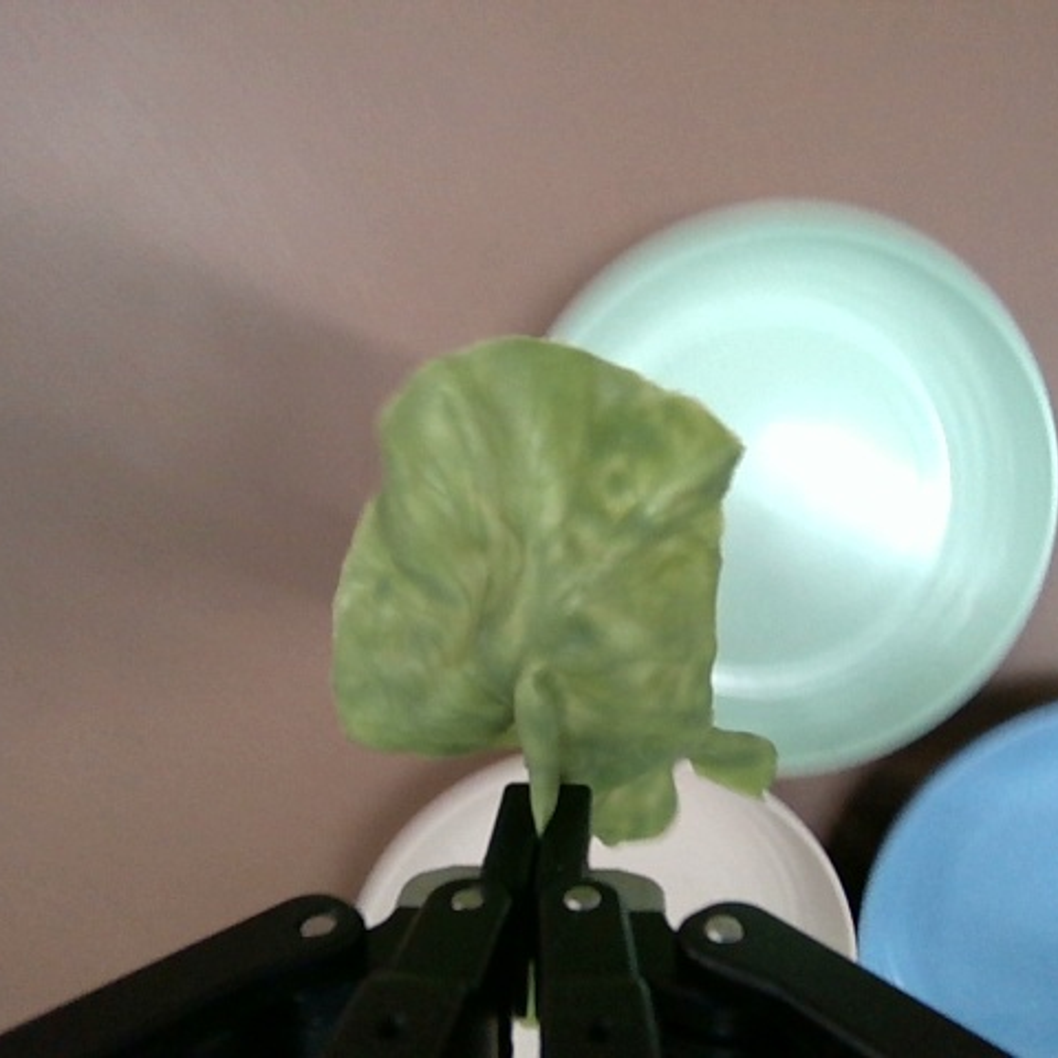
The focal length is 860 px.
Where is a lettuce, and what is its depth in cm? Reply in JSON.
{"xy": [527, 596], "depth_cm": 13.4}
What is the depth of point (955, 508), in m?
0.316
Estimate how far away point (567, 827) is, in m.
0.142
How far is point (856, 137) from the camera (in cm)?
30.4
